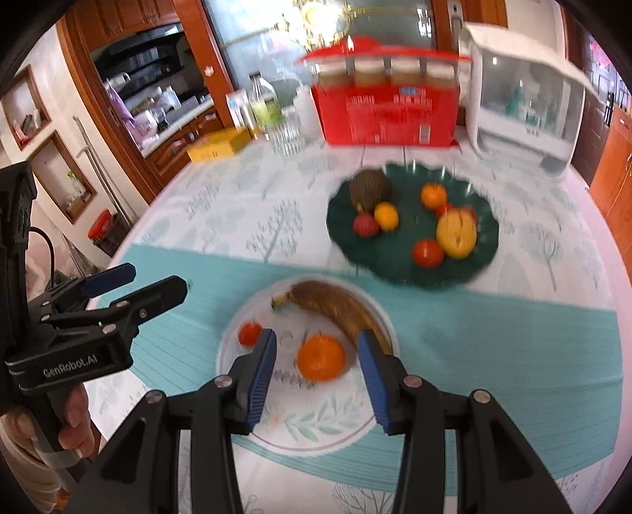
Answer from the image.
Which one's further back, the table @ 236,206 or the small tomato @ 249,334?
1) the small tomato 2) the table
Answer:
2
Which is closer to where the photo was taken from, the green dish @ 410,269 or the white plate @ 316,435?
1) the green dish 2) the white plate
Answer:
2
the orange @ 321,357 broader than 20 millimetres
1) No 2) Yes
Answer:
2
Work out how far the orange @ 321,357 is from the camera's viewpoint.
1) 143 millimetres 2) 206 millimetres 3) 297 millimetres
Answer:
2
